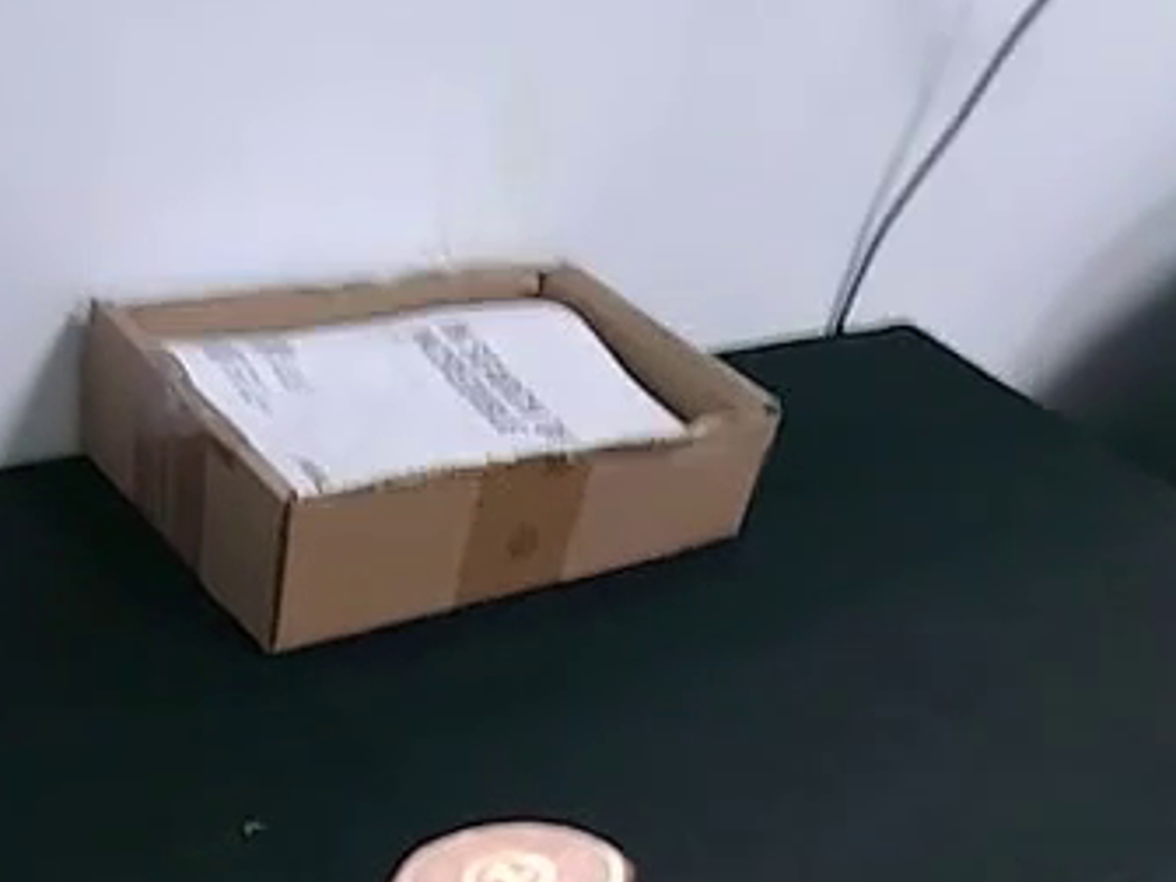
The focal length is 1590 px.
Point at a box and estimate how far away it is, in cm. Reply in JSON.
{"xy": [306, 568], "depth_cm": 46.2}
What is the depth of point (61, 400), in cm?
51.1
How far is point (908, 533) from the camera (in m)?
0.69
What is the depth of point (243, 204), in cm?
51.5
